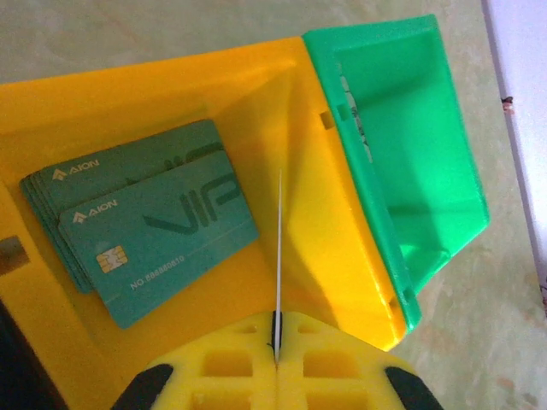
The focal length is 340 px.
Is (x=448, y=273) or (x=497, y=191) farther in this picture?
(x=497, y=191)

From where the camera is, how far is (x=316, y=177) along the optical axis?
14.5 cm

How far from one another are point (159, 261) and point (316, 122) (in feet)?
0.31

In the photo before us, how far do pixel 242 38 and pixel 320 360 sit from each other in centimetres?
19.8

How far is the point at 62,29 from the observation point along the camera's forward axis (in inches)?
5.90

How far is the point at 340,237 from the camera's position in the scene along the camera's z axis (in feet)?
0.49

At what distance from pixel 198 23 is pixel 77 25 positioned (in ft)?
0.21

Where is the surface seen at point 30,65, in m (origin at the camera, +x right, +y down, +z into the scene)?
(-0.103, -0.059, 0.141)

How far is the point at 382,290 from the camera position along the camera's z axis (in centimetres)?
14.9

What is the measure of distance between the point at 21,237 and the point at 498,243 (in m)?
0.50

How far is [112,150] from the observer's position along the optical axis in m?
0.15

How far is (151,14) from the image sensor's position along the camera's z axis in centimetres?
17.5

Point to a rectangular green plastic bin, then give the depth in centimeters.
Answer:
(402, 128), 23.5 centimeters

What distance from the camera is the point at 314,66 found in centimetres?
13.6

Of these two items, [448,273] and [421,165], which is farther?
[448,273]

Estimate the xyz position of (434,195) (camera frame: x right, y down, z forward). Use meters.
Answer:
(0.115, -0.007, 0.238)

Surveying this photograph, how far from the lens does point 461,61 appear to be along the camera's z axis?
40.9 cm

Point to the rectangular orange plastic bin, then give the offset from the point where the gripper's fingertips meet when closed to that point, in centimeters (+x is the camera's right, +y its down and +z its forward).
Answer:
(154, 94), offset (-3.5, -6.1, -0.1)

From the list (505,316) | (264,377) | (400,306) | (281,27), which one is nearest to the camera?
(264,377)
